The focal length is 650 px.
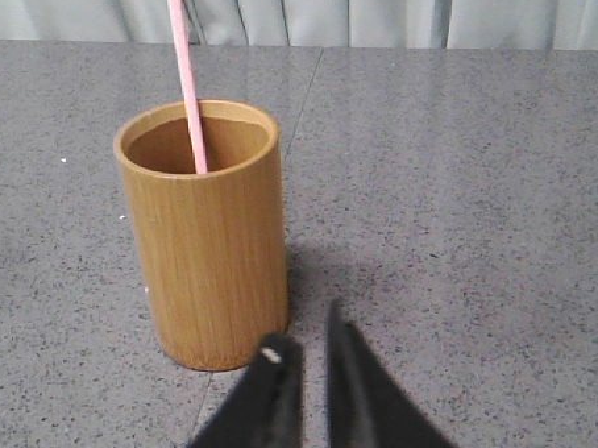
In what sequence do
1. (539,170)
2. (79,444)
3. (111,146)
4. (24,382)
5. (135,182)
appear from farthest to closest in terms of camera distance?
(111,146) → (539,170) → (24,382) → (79,444) → (135,182)

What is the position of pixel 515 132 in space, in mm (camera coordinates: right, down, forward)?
(189, -80, 566)

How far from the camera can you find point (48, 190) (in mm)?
525

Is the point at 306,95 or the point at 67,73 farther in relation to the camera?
the point at 67,73

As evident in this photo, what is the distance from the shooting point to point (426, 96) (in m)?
0.629

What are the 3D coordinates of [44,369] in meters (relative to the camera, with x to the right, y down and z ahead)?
(-0.145, 0.083, 0.376)

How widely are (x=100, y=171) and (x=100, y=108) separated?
12.1cm

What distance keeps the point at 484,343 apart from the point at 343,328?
0.287 metres

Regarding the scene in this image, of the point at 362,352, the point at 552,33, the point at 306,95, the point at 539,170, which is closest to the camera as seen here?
the point at 362,352

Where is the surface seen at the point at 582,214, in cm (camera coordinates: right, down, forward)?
(20.4, -0.7, 47.0)

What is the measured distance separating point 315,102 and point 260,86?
2.75 inches

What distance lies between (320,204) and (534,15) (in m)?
0.368

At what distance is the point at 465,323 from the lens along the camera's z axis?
1.278 ft

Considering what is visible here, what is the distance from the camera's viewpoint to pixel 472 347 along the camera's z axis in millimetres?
376

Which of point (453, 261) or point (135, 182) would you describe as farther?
point (453, 261)

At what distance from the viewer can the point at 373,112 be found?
1.991ft

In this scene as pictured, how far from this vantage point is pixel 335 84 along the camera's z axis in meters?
0.659

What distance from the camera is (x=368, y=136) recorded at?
572mm

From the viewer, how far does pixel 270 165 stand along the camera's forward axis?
12.38 inches

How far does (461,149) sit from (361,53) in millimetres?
221

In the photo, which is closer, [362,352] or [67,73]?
[362,352]

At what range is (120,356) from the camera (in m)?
0.381

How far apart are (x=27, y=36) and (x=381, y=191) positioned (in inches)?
21.09
